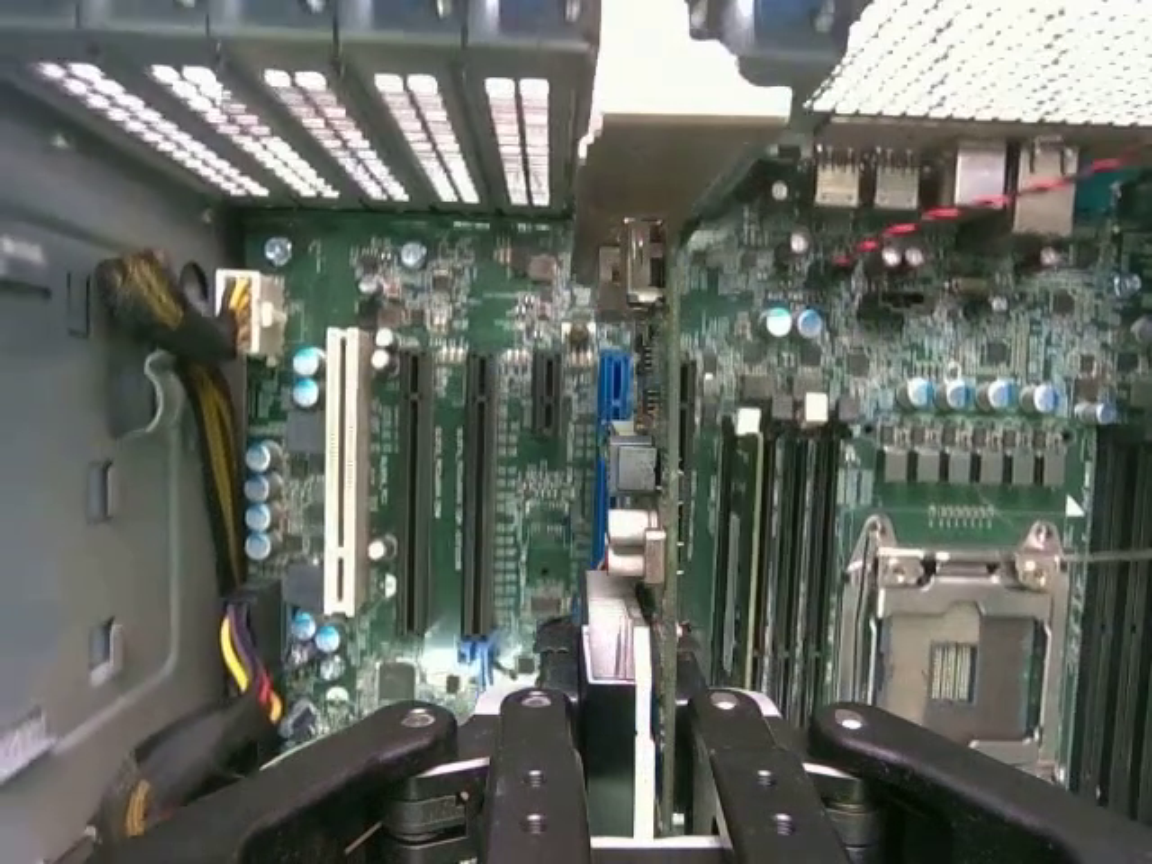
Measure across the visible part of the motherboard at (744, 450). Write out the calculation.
Actual size ~ 27.2 cm
Edge pixels: (249, 429), (1092, 465)
Apparent size = sqrt((1092 - 249)**2 + (465 - 429)**2) = 844 px
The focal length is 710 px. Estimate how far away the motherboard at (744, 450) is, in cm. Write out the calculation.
Distance = focal length * actual size / apparent size = 710 * 27.2 / 844 = 22.9 cm
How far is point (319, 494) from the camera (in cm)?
22.2
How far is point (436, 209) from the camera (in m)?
0.22
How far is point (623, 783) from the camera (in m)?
0.12
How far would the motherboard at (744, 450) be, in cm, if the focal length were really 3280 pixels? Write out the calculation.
Distance = focal length * actual size / apparent size = 3280 * 27.2 / 844 = 105.7 cm
